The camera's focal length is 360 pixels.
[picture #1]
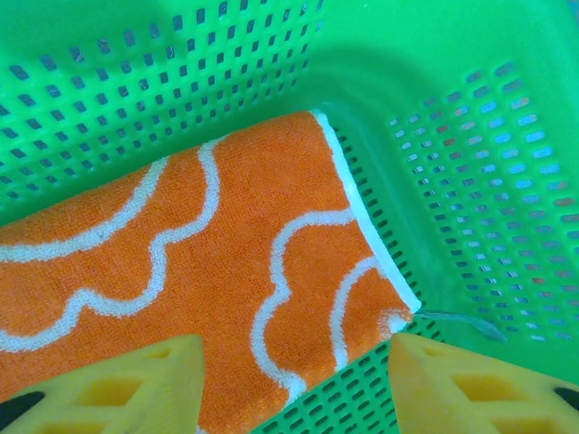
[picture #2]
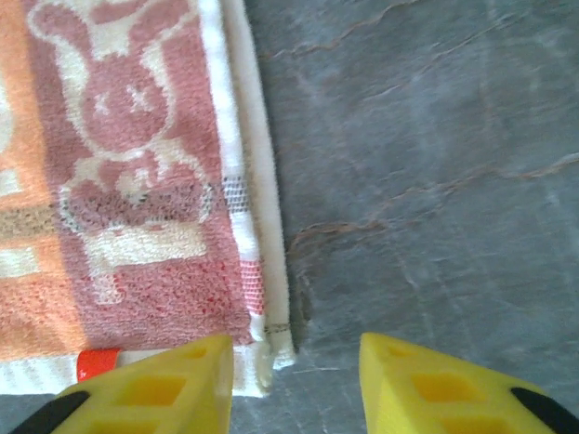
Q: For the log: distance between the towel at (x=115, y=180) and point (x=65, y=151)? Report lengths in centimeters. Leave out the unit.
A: 2.1
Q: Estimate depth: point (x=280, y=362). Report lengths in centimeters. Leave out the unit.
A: 11.5
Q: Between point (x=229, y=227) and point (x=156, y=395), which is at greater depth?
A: point (x=229, y=227)
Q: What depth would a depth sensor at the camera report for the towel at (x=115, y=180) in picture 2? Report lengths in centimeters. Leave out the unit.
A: 11.6
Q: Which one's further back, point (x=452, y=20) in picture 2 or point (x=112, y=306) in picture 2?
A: point (x=112, y=306) in picture 2
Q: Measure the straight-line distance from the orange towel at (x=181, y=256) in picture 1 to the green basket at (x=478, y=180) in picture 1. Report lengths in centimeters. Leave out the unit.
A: 13.8
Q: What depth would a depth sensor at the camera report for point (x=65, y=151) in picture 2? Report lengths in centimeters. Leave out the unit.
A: 12.0
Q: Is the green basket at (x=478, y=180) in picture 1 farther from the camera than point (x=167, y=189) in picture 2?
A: Yes.
